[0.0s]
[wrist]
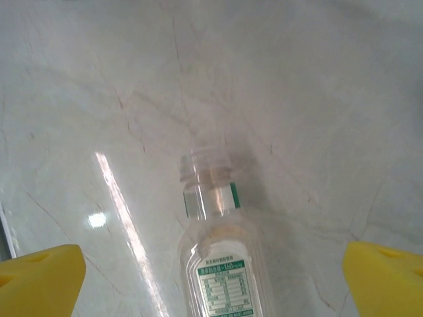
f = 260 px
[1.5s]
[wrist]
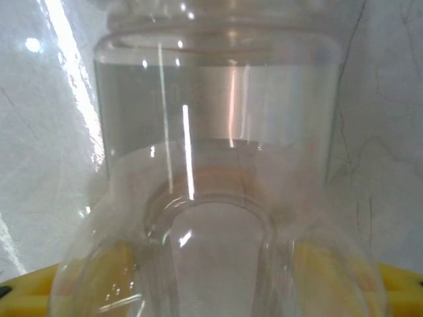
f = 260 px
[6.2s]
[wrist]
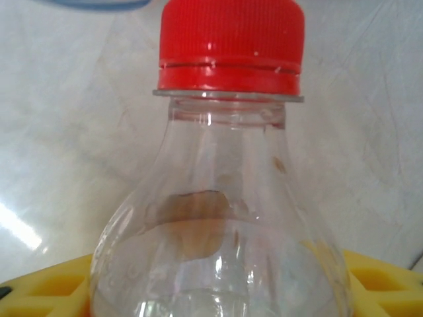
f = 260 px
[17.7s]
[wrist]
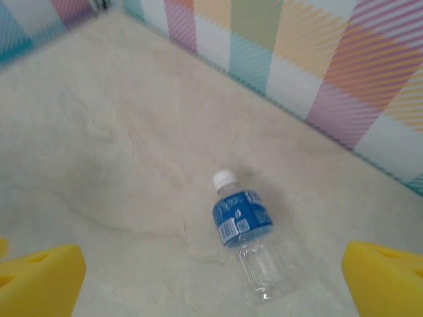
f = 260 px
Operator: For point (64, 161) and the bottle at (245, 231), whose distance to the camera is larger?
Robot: point (64, 161)
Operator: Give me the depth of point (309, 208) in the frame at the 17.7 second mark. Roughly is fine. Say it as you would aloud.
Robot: fourteen inches
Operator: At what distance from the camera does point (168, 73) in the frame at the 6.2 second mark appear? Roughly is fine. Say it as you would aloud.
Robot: three inches
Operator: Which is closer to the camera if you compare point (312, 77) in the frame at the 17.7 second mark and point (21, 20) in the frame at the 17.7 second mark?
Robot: point (312, 77) in the frame at the 17.7 second mark
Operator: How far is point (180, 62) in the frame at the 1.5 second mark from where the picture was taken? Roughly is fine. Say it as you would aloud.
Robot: three inches
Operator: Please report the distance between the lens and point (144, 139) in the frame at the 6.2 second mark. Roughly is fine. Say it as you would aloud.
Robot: four inches
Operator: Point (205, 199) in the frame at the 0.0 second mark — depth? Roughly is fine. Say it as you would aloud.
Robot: eight inches
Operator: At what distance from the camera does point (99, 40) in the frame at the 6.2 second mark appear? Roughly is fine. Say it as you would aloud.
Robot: three inches
